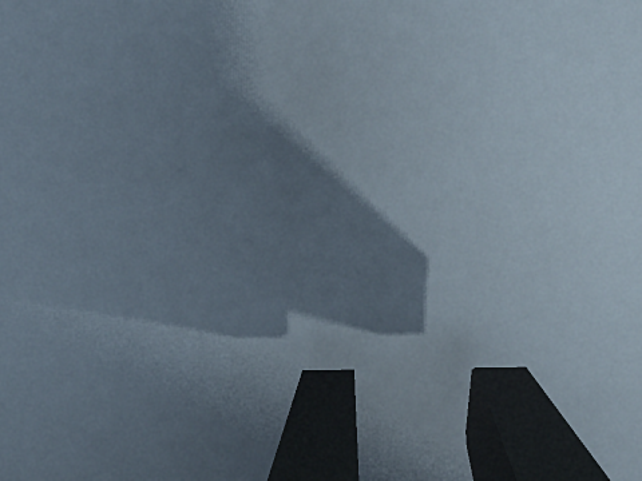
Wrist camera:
Looking at this photo, what's the depth of the tray located at <345, 230> (metres)? Answer: about 0.105 m
What's the range from the camera to the surface at <416, 324> (metres)? Answer: about 0.113 m
Under 0.06 m from the camera, the surface at <534, 239>? Answer yes or no. Answer: no
The surface at <113, 231>: more than 0.07 m from the lens or not? Answer yes or no. Answer: yes
Report the depth value at the surface at <48, 231>. Answer in metres. Answer: about 0.106 m
Using depth, how far is the surface at <534, 239> from the tray located at <345, 230> (metres)? Answer: about 0.031 m
